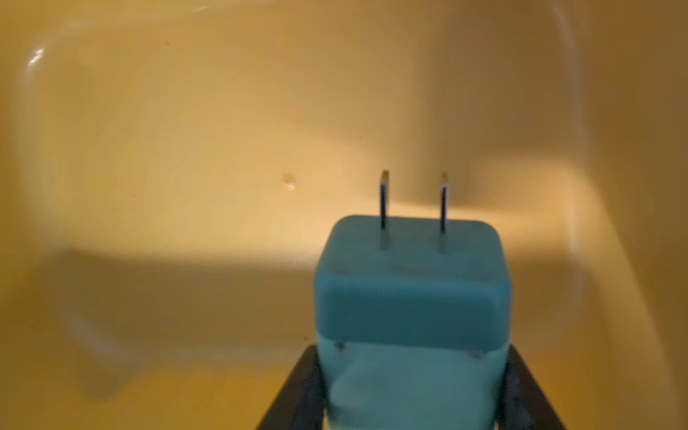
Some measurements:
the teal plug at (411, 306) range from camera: 7.7 cm
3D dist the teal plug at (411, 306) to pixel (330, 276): 1.7 cm
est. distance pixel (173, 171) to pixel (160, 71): 3.7 cm
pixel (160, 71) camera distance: 15.5 cm
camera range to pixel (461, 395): 8.0 cm
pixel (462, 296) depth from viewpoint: 7.4 cm
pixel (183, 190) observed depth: 16.7 cm
